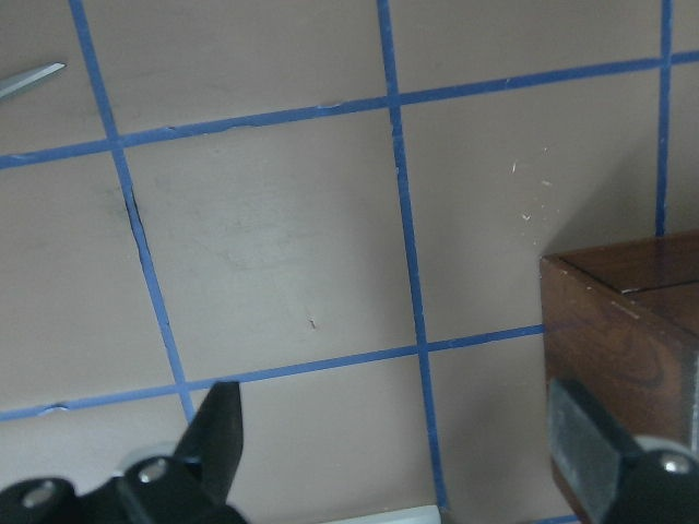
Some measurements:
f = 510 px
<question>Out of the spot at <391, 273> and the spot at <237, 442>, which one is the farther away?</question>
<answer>The spot at <391, 273></answer>
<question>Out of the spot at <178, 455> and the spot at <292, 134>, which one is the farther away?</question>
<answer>The spot at <292, 134></answer>
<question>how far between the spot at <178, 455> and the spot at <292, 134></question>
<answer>371 mm</answer>
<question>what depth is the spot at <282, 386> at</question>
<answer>488 mm</answer>
